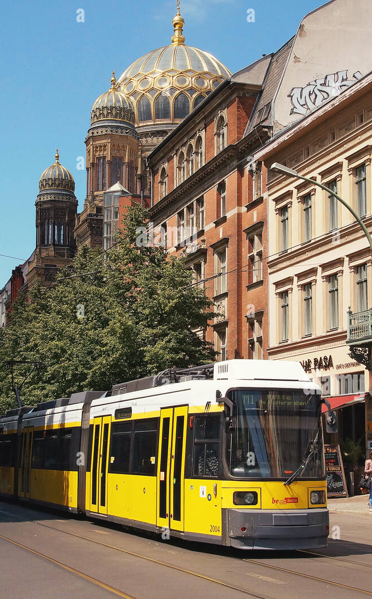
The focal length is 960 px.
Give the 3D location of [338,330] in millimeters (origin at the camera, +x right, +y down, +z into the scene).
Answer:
(5513, 1113, 34685)

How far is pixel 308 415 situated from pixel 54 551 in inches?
187

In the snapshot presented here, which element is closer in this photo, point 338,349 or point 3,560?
point 3,560

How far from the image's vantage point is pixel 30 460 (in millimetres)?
28905

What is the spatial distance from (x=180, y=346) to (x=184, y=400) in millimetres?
20910

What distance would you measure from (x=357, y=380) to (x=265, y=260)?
9.95 metres

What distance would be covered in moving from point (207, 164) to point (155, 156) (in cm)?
1167

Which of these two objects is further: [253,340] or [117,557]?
[253,340]

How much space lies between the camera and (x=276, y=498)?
48.1 ft

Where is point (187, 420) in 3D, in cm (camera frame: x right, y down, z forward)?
(2, 204, 1625)

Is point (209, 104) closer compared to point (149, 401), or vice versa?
point (149, 401)

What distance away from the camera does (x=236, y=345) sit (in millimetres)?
44291

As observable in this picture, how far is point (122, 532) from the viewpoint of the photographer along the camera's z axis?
20422 mm

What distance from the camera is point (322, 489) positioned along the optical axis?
15.1m

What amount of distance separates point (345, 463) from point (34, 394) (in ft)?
58.0

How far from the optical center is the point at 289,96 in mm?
42518

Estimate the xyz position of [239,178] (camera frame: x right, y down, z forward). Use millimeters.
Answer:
(2580, -5769, 45568)

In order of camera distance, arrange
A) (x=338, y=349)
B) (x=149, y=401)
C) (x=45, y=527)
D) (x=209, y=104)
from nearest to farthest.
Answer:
(x=149, y=401)
(x=45, y=527)
(x=338, y=349)
(x=209, y=104)

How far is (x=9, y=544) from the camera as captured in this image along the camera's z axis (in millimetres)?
17284

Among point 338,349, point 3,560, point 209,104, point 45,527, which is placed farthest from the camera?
point 209,104

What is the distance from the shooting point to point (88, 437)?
22.6 meters

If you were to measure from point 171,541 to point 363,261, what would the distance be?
17.0m

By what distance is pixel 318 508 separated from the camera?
15019 millimetres
